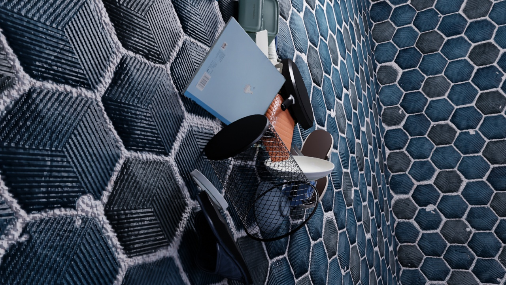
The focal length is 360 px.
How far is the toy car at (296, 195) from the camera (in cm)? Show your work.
Edge pixels: (282, 193), (315, 180)
True size ≈ 9.5 cm
Size in pixels = √((315 - 282)² + (193 - 180)²) = 35 px
Distance = focal length · true size / size in pixels = 360 · 9.5 / 35 = 97.7 cm
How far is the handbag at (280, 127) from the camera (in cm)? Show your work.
Edge pixels: (281, 95), (272, 160)
True size ≈ 17.5 cm
Size in pixels = √((281 - 272)² + (160 - 95)²) = 66 px
Distance = focal length · true size / size in pixels = 360 · 17.5 / 66 = 95.5 cm
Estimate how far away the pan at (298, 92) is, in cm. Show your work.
Edge pixels: (282, 59), (307, 129)
True size ≈ 21.3 cm
Size in pixels = √((307 - 282)² + (129 - 59)²) = 74 px
Distance = focal length · true size / size in pixels = 360 · 21.3 / 74 = 103.6 cm
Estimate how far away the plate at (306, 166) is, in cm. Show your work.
Edge pixels: (264, 162), (331, 172)
True size ≈ 17.7 cm
Size in pixels = √((331 - 264)² + (172 - 162)²) = 68 px
Distance = focal length · true size / size in pixels = 360 · 17.7 / 68 = 93.7 cm
